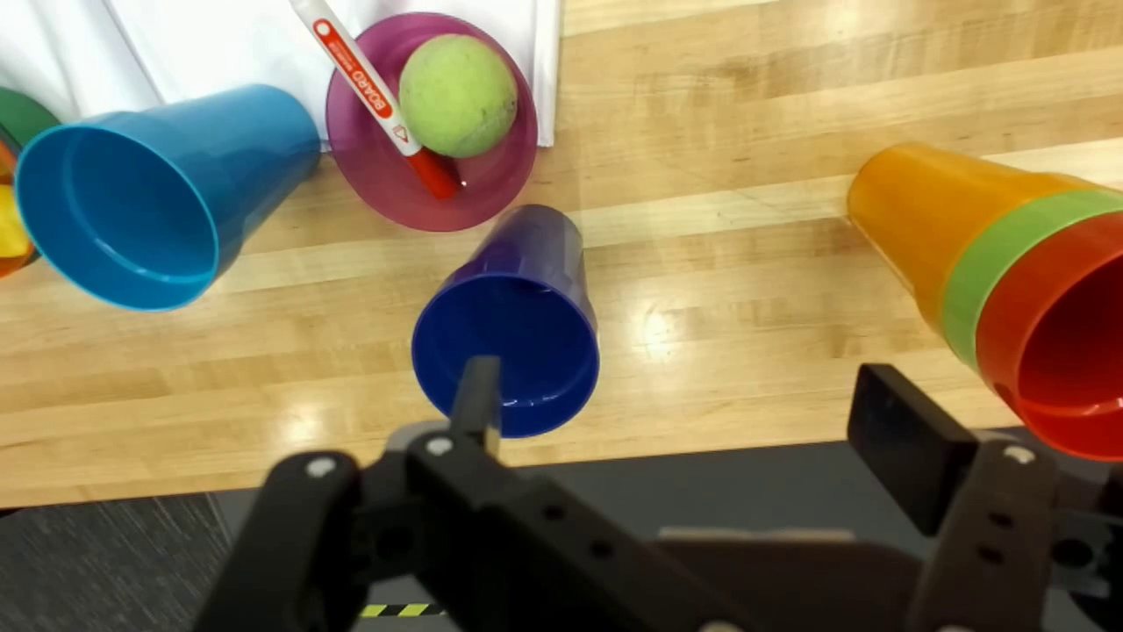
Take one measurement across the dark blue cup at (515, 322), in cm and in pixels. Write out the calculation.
Actual span ≈ 8.7 cm
Edge pixels: (413, 340), (593, 310)
Span in pixels = √((593 − 413)² + (340 − 310)²) = 182 px
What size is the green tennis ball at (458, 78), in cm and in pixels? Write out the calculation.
Actual span ≈ 6.1 cm
Edge pixels: (458, 35), (458, 157)
Span in pixels = 157 − 35 = 122 px
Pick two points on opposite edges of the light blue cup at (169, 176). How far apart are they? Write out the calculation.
Actual span ≈ 8.8 cm
Edge pixels: (156, 108), (194, 300)
Span in pixels = √((194 − 156)² + (300 − 108)²) = 196 px
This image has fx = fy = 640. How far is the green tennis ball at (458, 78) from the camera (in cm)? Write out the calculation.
Depth = focal length × actual span ÷ span in pixels = 640 × 6.1 ÷ 122 = 32.0 cm
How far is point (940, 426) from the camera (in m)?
0.13
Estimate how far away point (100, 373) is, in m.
0.50
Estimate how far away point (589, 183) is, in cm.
40.9
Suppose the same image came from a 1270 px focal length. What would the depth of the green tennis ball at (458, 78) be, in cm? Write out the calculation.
Depth = focal length × actual span ÷ span in pixels = 1270 × 6.1 ÷ 122 = 63.5 cm
